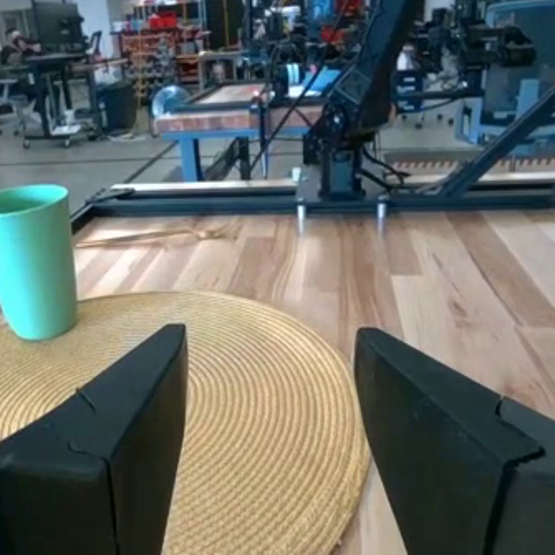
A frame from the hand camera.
In the camera view, which side of the cup located at (17, 217), right or left, faces toward the gripper? -> Right.
To set a sponge in the same half of the image as the cup located at (17, 217), should the robot put it in the right or left half? -> Left.
